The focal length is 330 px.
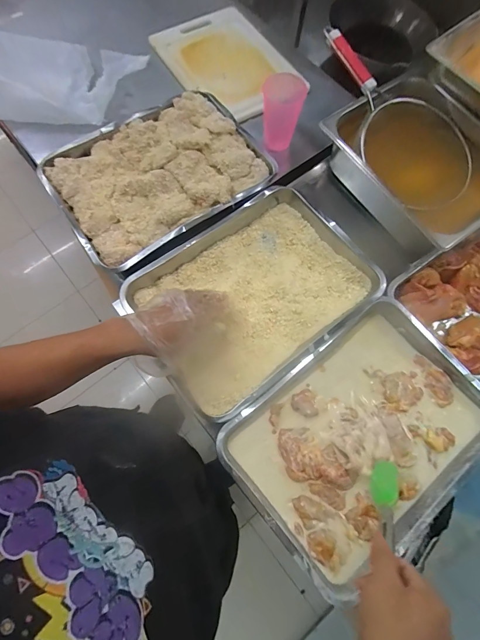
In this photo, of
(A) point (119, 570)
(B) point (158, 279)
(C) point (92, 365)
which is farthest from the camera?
(B) point (158, 279)

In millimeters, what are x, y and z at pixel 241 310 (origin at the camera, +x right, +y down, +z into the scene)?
(3, -16, 567)

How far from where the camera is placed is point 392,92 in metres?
0.631

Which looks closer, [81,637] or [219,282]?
[81,637]

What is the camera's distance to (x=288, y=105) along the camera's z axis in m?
0.650

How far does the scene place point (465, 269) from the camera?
597 mm

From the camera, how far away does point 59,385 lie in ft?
1.367

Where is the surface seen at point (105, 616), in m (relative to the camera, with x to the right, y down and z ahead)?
(-0.076, 0.169, 0.187)

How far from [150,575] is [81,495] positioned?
0.075 meters

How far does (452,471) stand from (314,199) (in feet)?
1.921

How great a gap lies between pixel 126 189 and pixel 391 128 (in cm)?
53.2

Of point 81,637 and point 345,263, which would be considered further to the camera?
point 345,263

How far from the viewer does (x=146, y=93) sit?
2.549 feet

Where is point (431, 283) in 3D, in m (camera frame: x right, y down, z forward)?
(0.339, -0.065, 0.583)

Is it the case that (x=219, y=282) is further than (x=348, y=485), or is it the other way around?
(x=219, y=282)

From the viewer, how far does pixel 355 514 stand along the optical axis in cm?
48.0

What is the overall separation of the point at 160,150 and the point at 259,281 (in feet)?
0.987

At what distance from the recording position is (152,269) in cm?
56.5

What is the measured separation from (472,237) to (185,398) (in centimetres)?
59.2

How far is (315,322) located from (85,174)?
50.2 cm

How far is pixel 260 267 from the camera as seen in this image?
0.615 metres

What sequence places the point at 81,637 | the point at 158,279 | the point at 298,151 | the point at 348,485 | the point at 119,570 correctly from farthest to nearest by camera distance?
the point at 298,151 > the point at 158,279 > the point at 348,485 > the point at 119,570 > the point at 81,637

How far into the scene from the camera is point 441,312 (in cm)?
58.0
